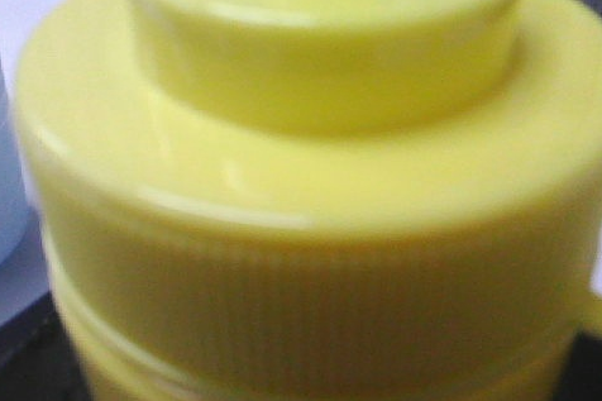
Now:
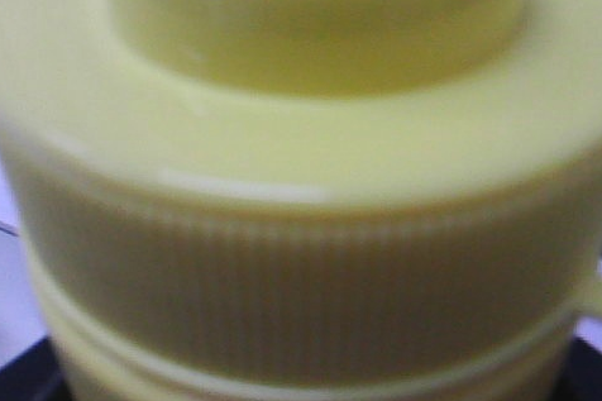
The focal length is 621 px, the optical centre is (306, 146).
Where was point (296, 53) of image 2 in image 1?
moved
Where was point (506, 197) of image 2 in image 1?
moved
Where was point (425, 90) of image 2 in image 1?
moved
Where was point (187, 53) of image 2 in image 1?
moved
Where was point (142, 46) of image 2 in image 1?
moved
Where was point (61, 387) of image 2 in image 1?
on the gripper
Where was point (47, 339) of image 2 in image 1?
on the gripper
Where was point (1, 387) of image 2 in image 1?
on the gripper
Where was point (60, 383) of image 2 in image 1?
on the gripper
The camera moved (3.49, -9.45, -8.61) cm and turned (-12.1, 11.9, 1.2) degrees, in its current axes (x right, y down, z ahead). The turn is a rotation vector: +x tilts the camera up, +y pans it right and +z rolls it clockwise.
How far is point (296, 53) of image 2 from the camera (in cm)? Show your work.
Match in image 1: it moved, so can't triangulate
Estimated depth ~ 6.4 cm
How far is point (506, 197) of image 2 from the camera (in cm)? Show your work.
Match in image 1: it moved, so can't triangulate
Estimated depth ~ 6.7 cm
